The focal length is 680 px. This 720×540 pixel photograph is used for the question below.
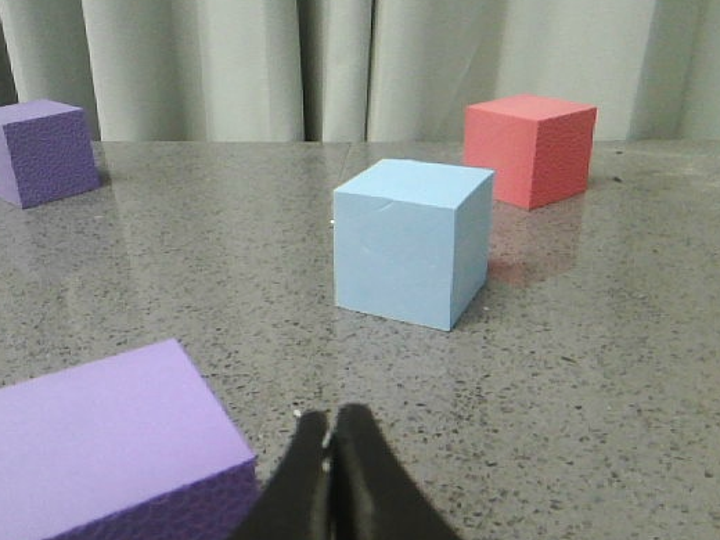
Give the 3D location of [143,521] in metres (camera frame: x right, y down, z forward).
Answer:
(-0.045, 0.052, 0.140)

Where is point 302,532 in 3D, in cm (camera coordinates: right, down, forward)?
(-0.6, 2.9, 7.7)

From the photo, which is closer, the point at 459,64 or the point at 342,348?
the point at 342,348

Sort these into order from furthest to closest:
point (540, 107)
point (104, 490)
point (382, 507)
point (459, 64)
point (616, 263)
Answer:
point (459, 64) > point (540, 107) > point (616, 263) > point (104, 490) > point (382, 507)

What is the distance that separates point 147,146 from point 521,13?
0.35 m

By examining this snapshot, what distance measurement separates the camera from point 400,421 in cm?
25.7

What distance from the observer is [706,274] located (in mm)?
367

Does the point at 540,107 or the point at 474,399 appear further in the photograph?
the point at 540,107

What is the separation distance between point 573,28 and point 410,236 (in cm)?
37.7

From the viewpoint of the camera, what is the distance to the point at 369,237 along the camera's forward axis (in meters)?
0.32

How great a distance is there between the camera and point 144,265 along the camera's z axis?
38.7 cm

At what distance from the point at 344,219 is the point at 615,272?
0.505 ft

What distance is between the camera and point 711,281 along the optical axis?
0.36m

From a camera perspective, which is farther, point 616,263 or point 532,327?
point 616,263

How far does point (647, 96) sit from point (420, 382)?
43.8 centimetres

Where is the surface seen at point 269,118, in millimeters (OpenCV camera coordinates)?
(-83, -139, 625)

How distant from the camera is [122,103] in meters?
0.63

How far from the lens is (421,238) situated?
12.01 inches

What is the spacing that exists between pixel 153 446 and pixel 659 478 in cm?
16.7

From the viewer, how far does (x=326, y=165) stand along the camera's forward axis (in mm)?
558

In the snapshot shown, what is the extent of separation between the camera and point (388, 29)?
22.98 inches

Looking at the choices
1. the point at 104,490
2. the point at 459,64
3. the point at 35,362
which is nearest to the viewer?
the point at 104,490

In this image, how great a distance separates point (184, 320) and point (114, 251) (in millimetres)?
103
